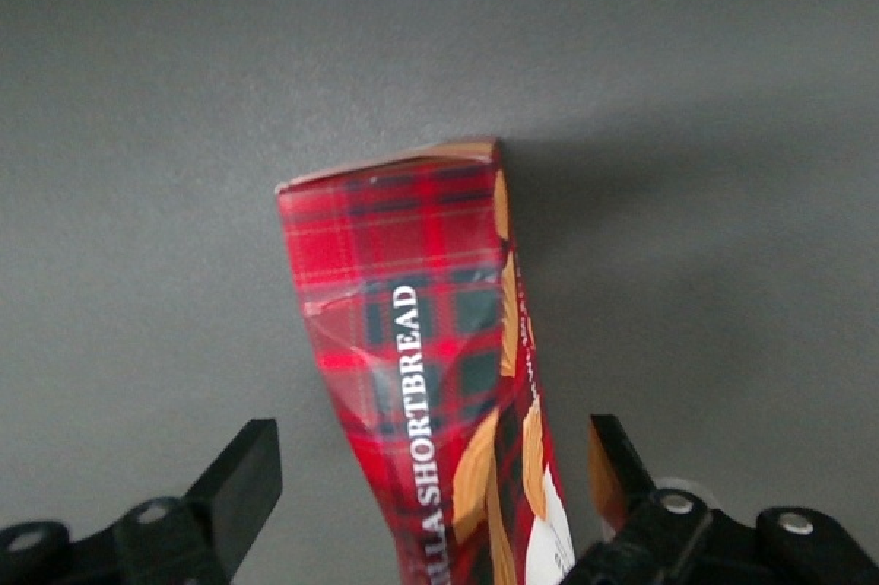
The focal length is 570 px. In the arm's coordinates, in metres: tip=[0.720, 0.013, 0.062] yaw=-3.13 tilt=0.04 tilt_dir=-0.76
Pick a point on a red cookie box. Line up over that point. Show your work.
Red cookie box: at (440, 397)
Where the gripper would land: (429, 423)
Error right in the picture ≈ 0.008 m
Error up in the picture ≈ 0.032 m
Picture right, in the arm's axes = (cos(yaw), sin(yaw)) = (cos(-3.13), sin(-3.13)) = (-1.000, -0.012)
Picture up, in the arm's axes = (-sin(yaw), cos(yaw)) = (0.012, -1.000)
Move = error right * picture right + error up * picture up = 0.008 * (-1.000, -0.012) + 0.032 * (0.012, -1.000) = (-0.008, -0.032) m
New position = tip + move = (0.720, 0.013) + (-0.008, -0.032) = (0.712, -0.019) m
Length of the move = sqrt((-0.008)^2 + (-0.032)^2) = 0.033 m
Lined up already (within 0.02 m)? 0.033 >= 0.02, so no
